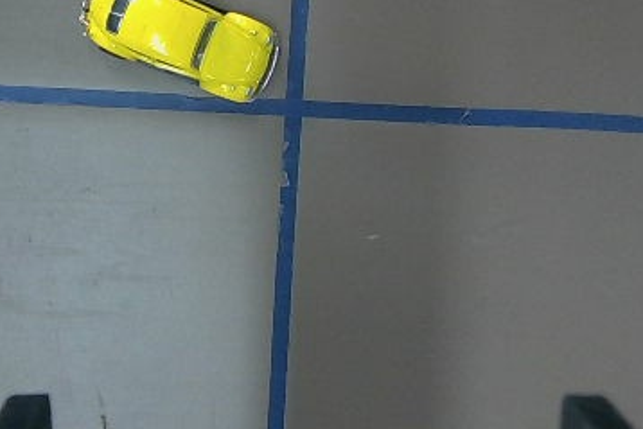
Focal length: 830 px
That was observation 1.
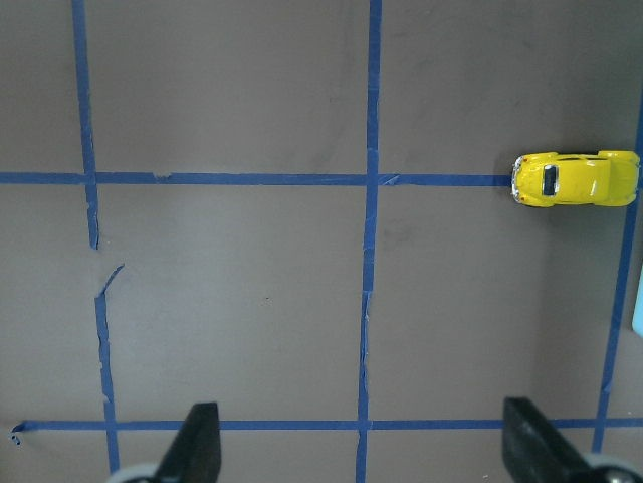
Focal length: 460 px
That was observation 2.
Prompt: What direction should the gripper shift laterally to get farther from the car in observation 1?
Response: Right.

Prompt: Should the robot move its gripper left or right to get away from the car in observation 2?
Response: Left.

